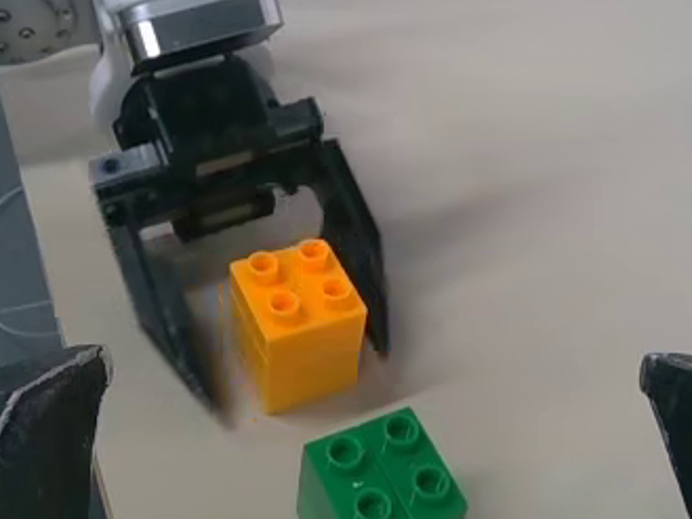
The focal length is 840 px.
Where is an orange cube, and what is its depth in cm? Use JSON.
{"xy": [297, 305], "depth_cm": 22.4}
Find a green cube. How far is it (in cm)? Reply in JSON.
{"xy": [381, 505], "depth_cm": 19.7}
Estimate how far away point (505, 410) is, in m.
0.25
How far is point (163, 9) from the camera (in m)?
0.24
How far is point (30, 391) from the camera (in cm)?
7.9
